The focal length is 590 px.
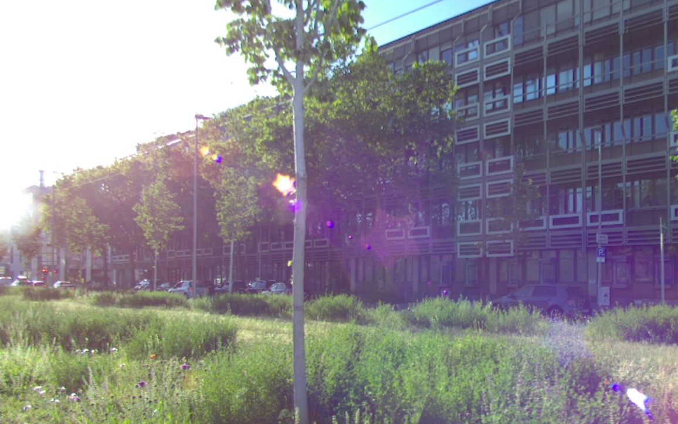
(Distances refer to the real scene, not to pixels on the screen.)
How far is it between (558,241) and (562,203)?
2.73 metres

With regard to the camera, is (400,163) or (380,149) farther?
(400,163)

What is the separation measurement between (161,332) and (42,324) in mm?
3390

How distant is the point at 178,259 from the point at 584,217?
193ft

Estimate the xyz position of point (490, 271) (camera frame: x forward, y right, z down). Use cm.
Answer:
(4057, 1077, 408)

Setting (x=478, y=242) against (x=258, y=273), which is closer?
(x=478, y=242)

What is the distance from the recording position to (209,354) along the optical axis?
9.59 metres

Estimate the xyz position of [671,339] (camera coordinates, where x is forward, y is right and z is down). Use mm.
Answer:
(10731, 6538, 2409)

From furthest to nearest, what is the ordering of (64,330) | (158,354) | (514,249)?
(514,249) > (64,330) > (158,354)

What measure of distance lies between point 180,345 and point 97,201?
6566 cm

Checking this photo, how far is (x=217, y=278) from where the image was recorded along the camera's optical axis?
252 feet

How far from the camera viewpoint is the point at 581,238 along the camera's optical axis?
35512 mm

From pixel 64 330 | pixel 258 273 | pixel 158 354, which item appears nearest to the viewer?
pixel 158 354

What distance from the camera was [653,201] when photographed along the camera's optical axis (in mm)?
32366

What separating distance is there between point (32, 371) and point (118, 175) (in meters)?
64.0

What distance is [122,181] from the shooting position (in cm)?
6836

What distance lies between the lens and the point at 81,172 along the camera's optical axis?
255 feet

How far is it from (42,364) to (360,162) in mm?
26648

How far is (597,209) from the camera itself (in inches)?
1395

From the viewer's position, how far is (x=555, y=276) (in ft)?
120

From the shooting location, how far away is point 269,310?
796 inches

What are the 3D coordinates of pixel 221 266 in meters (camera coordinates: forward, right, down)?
(74.65, -14.33, 6.75)

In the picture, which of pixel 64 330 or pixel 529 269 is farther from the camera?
pixel 529 269
